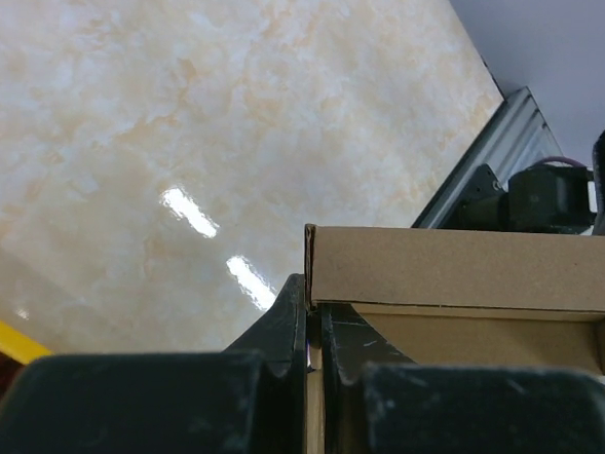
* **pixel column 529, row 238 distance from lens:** 109 mm
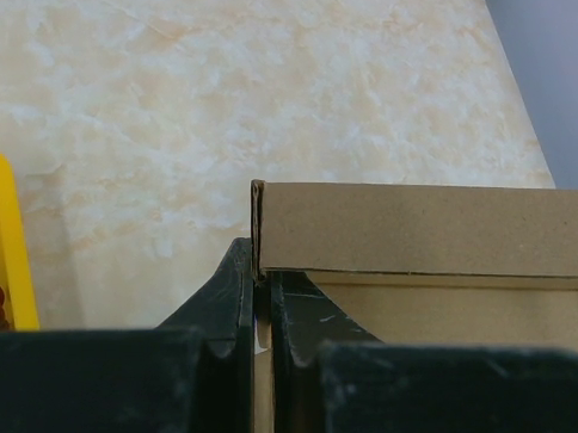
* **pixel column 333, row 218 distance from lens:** 109 mm
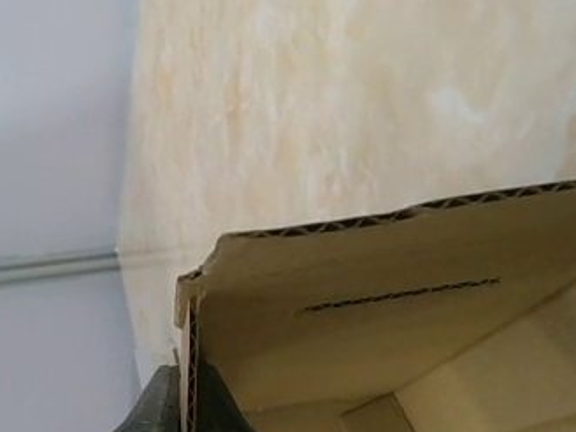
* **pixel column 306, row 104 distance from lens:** 323 mm
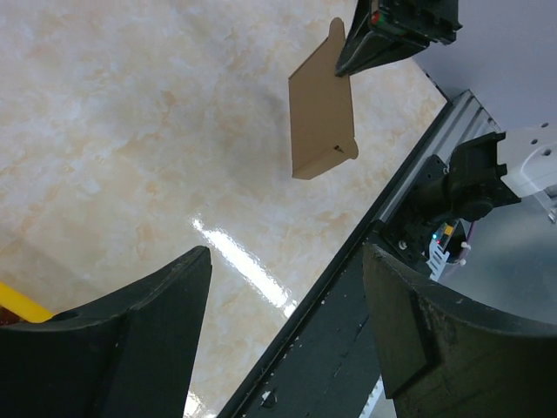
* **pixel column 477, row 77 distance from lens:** 646 mm
